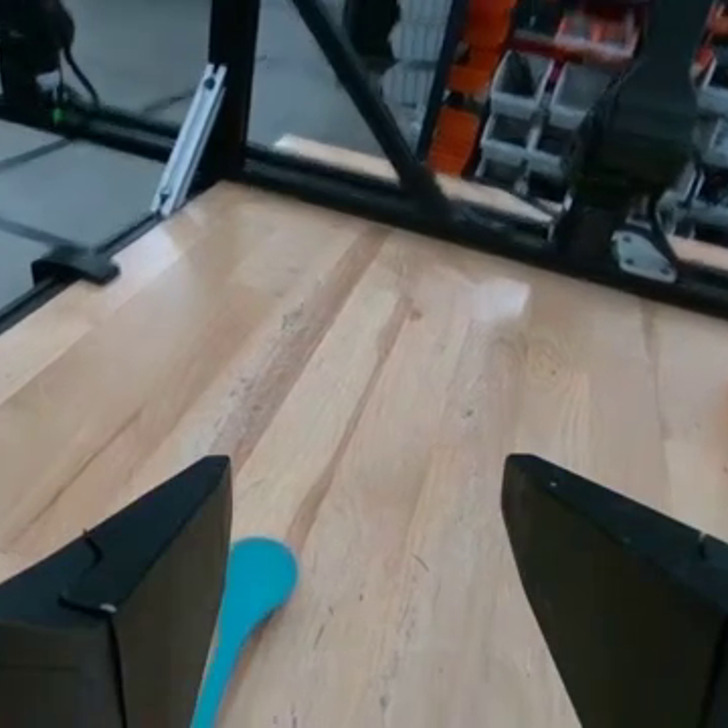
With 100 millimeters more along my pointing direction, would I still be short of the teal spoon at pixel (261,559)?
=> yes
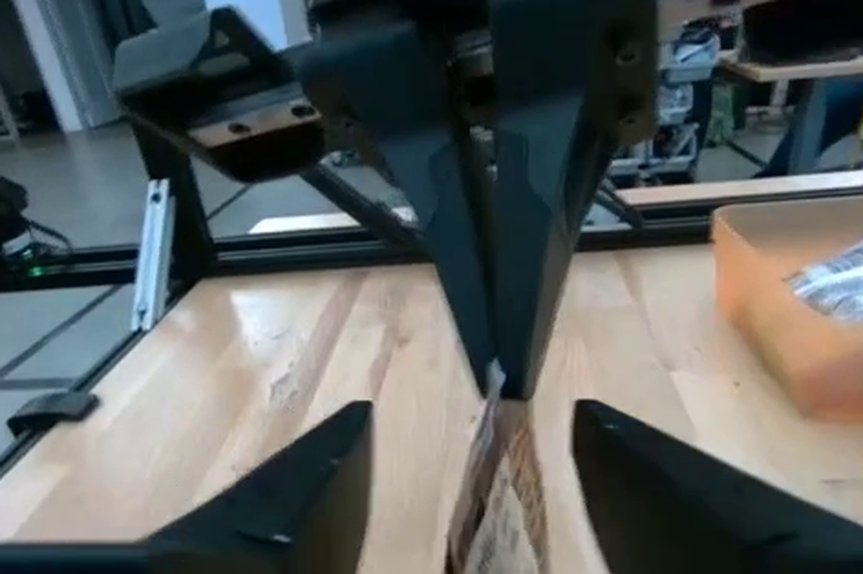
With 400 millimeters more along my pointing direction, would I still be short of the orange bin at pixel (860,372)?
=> no
